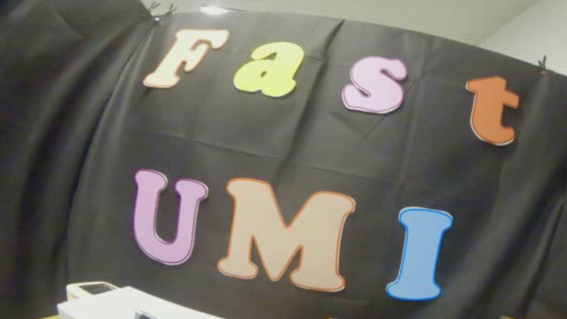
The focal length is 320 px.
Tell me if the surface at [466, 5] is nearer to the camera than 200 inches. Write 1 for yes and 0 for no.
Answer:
1
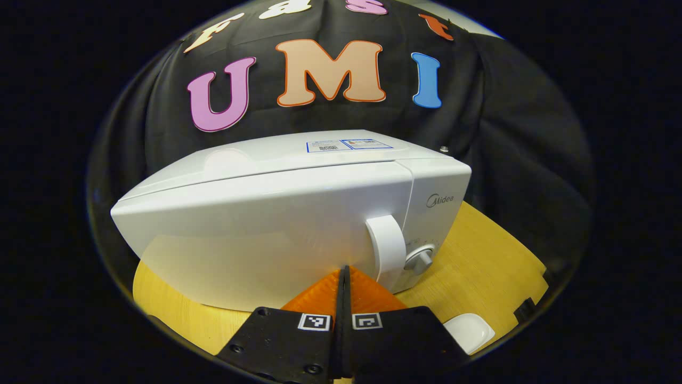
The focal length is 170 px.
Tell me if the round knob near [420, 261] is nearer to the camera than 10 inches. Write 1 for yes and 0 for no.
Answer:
1
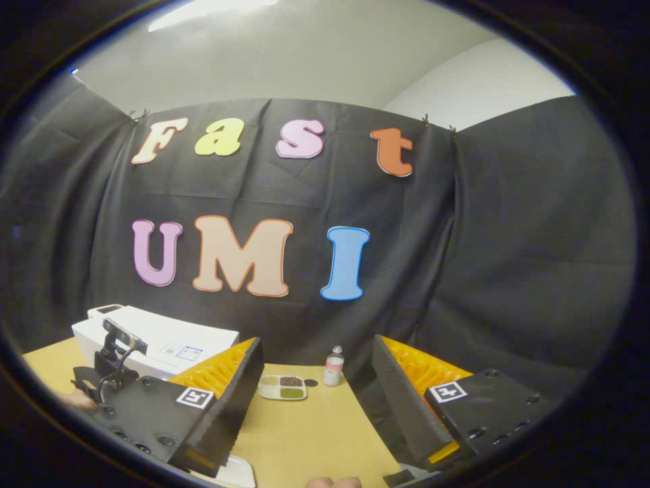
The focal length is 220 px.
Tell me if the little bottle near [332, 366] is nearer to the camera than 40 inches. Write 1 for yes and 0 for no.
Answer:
1
